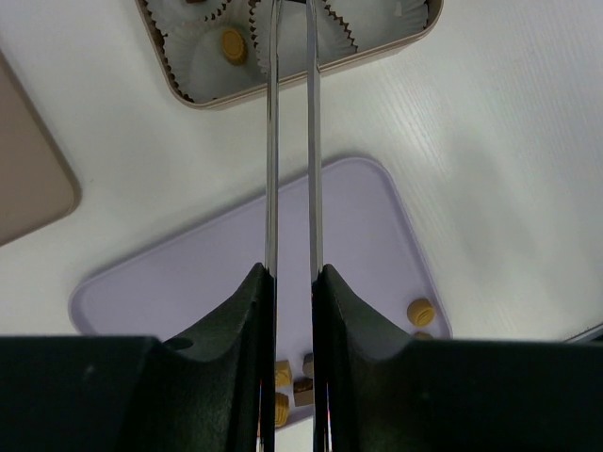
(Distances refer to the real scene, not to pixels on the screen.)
Prompt: Judging from the image, how far is pixel (78, 226) from pixel (296, 225)?
Response: Close to 18.7 cm.

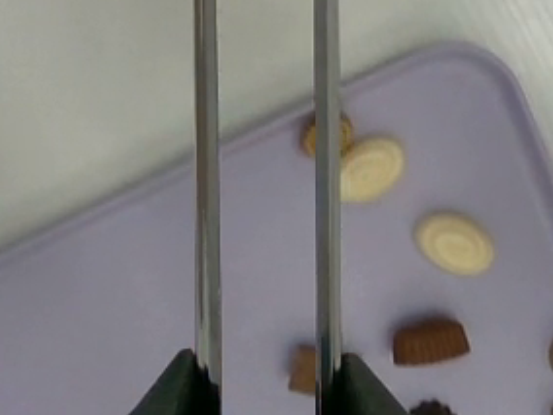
Prompt: Judging from the image, how far is pixel (69, 299) from pixel (20, 279)?
Response: Close to 2.5 cm.

